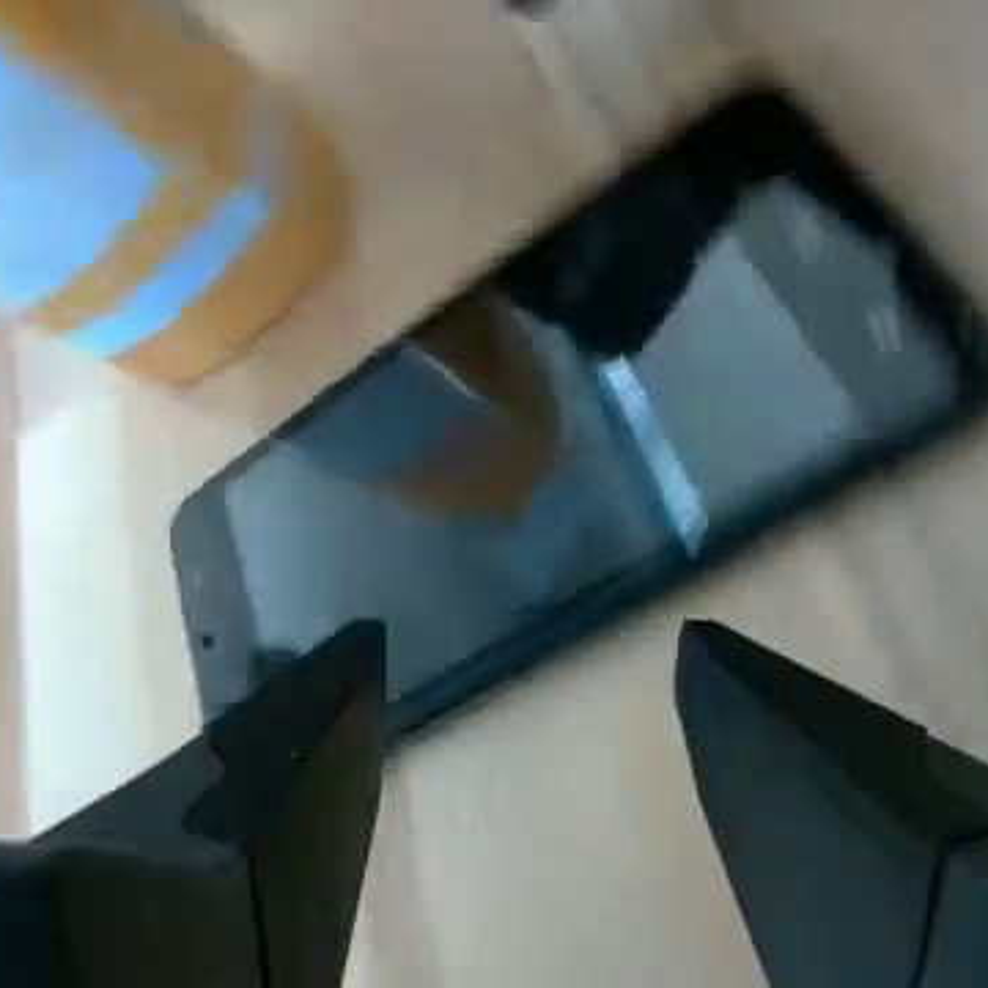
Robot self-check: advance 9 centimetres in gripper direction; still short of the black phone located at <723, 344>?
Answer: No
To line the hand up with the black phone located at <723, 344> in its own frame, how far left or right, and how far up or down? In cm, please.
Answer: 3.4 centimetres right, then 3.0 centimetres up
